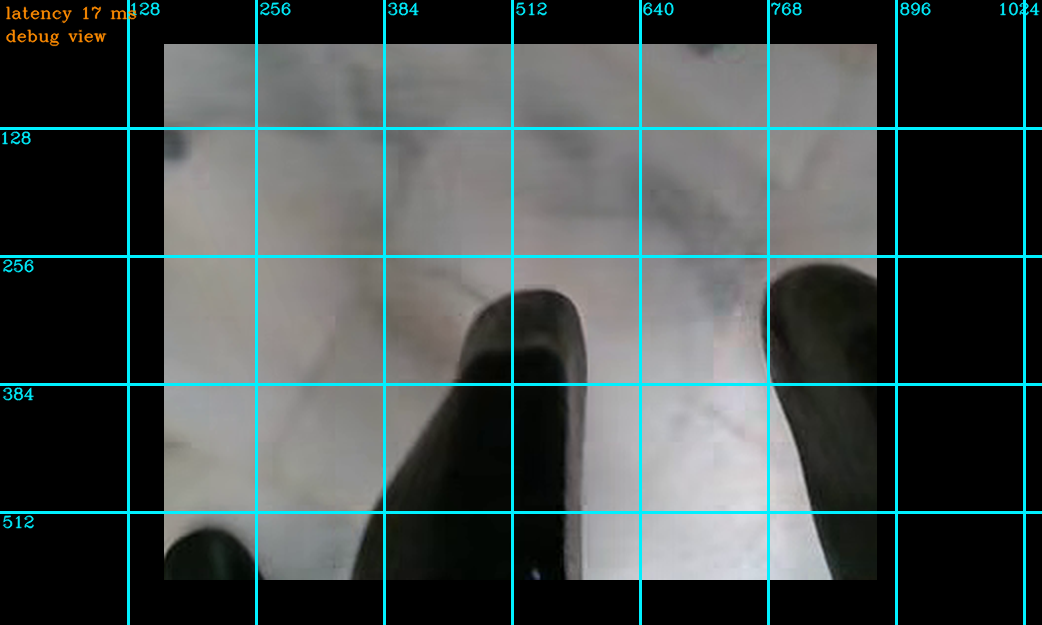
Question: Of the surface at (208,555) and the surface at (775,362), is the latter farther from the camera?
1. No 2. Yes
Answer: 1. No

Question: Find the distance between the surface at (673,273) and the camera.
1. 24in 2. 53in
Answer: 1. 24in

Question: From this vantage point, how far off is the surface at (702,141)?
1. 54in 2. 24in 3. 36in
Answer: 2. 24in

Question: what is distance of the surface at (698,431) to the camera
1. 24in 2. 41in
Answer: 1. 24in

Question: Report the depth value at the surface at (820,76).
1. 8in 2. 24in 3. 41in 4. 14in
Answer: 2. 24in

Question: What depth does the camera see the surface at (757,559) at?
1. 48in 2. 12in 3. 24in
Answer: 3. 24in

